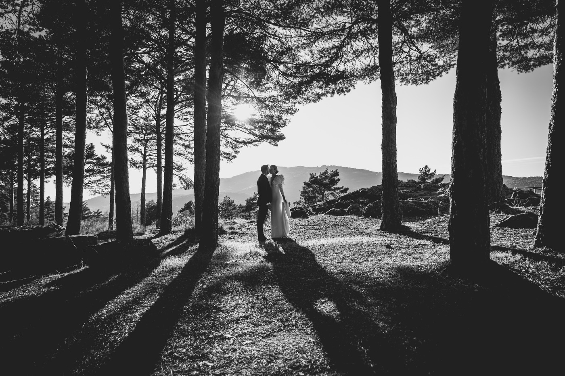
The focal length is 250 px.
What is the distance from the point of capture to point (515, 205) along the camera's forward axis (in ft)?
29.1

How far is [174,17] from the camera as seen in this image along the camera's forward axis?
833 cm

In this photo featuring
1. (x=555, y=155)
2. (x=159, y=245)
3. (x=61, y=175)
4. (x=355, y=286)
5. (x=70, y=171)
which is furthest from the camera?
(x=70, y=171)

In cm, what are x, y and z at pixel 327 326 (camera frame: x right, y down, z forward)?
(41, 127, 232)

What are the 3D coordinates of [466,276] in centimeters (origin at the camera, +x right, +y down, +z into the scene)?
(228, 109, 312)

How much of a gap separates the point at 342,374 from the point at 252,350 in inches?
29.3

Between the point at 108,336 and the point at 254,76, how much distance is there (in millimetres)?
8748

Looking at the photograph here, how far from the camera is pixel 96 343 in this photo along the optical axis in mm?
2223

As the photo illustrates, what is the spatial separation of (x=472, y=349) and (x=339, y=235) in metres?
6.74

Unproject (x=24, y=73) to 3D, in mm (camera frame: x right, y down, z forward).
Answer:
(-8243, -3660, 8062)

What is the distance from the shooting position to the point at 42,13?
279 inches

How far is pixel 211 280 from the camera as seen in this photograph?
3.81 meters

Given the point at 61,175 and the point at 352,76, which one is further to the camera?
the point at 61,175

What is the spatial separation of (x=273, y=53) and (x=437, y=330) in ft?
27.9

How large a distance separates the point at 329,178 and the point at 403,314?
99.5ft

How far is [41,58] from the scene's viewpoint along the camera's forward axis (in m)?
7.87

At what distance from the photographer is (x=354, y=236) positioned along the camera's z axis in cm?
791

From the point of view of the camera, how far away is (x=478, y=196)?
3213 mm

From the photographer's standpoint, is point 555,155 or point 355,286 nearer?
point 355,286

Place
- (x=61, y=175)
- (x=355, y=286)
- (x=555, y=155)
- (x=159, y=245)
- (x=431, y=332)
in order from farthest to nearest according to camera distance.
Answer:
(x=61, y=175)
(x=159, y=245)
(x=555, y=155)
(x=355, y=286)
(x=431, y=332)

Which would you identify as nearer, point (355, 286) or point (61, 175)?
point (355, 286)

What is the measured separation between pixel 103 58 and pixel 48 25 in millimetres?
1411

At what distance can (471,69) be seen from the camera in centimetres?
327
